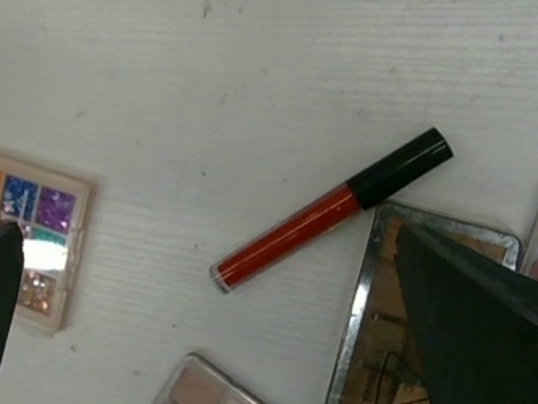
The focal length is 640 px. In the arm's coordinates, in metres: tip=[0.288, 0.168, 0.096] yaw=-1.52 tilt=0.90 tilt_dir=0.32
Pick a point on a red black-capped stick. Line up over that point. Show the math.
Red black-capped stick: pixel (327, 212)
Where the gripper would land: (291, 208)
Gap right in the picture ≈ 0.015 m
Gap up in the picture ≈ -0.001 m
Picture right, in the arm's axes = (cos(yaw), sin(yaw)) = (cos(-1.52), sin(-1.52)) = (0.051, -0.999)
Picture up, in the arm's axes = (-sin(yaw), cos(yaw)) = (0.999, 0.051)
Move = gap right × picture right + gap up × picture up = 0.015 × (0.051, -0.999) + (-0.001) × (0.999, 0.051) = (0.000, -0.015) m
Target = tip + move = (0.288, 0.168) + (0.000, -0.015) = (0.288, 0.153) m
Distance to move = √(0.000² + (-0.015)²) = 0.015 m
Lined up already (within 0.02 m)? 0.015 < 0.02, so yes
